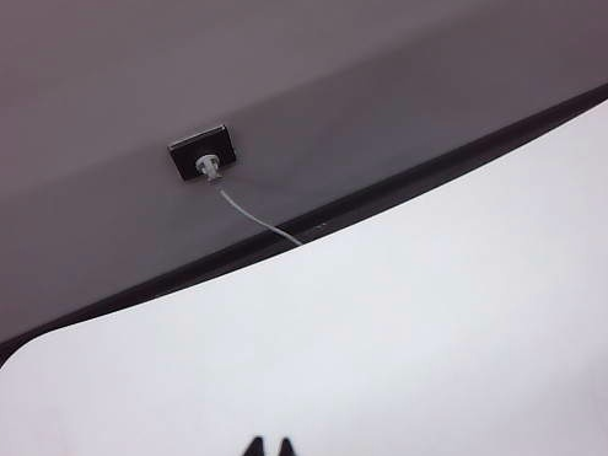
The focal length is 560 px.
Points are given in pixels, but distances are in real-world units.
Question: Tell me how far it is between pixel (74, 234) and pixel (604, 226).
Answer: 707mm

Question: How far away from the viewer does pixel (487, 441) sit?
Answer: 332mm

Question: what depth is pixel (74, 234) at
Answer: 834mm

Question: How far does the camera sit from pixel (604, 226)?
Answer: 388mm

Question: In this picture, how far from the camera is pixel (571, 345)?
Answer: 353mm

